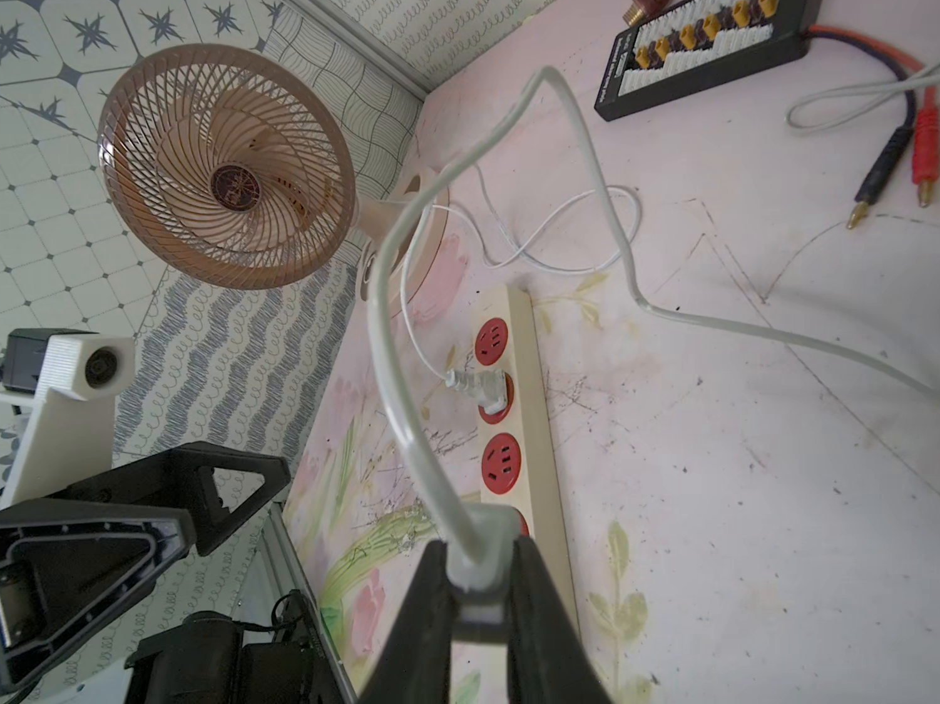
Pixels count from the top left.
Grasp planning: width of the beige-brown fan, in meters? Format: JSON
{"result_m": 0.234}
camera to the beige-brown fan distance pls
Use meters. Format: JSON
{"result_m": 0.424}
